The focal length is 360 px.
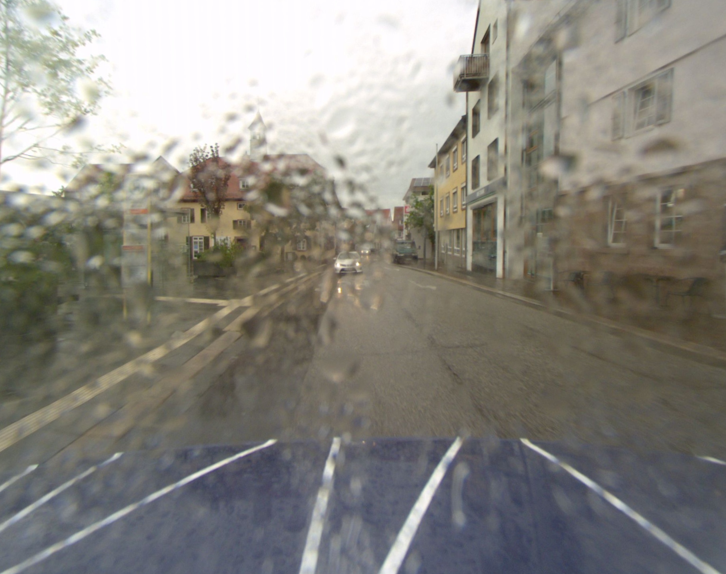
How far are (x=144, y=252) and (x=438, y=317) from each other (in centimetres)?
637

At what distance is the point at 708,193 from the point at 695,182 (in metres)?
0.38

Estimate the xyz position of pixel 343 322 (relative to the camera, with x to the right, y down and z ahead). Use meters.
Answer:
(-0.47, 0.77, 8.31)

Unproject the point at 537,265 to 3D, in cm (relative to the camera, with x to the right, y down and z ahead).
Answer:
(675, -90, 1478)

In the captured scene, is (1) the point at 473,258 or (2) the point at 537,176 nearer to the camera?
(2) the point at 537,176

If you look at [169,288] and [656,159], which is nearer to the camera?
[656,159]

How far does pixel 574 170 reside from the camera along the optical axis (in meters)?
11.7

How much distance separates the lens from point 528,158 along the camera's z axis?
50.3 feet

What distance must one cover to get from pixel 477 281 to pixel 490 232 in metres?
3.73

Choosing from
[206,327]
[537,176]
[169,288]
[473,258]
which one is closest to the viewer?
[206,327]

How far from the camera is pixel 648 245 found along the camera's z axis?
365 inches

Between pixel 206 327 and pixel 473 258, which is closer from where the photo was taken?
pixel 206 327

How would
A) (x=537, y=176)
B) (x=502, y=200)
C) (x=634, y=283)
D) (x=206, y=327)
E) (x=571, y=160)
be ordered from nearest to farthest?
(x=206, y=327)
(x=634, y=283)
(x=571, y=160)
(x=537, y=176)
(x=502, y=200)

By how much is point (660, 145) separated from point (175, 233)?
3974 cm

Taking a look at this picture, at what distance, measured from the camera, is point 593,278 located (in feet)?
36.8

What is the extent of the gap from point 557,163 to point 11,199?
15703 mm

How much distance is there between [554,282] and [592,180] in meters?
3.45

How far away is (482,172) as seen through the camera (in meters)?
20.3

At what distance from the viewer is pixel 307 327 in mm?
8018

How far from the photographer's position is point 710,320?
791cm

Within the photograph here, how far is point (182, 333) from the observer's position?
699 cm

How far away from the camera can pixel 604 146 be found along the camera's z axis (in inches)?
412

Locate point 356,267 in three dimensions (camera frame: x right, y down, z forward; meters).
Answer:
(-0.52, -1.31, 23.19)
